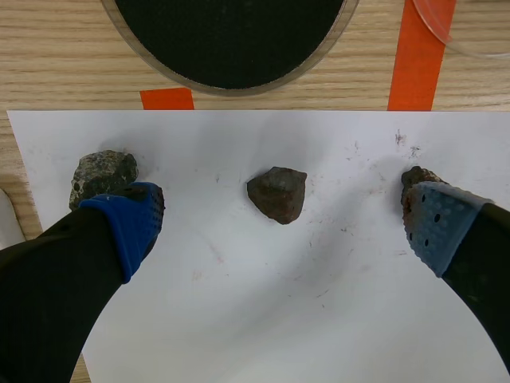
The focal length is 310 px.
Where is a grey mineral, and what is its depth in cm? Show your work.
Position in the image: (103, 170)
Edge pixels: (72, 186), (134, 159)
Size in the image = √((134 - 72)² + (186 - 159)²) = 68 px
Physical size ≈ 2.6 cm
Depth = focal length × physical size / size in the image = 310 × 2.6 / 68 = 11.9 cm
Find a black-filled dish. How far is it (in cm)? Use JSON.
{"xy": [230, 39], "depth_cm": 11.4}
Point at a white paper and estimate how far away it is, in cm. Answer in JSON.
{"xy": [262, 311], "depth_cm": 17.4}
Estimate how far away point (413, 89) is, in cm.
13.0
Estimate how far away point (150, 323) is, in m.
0.171
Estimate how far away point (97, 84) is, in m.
0.120
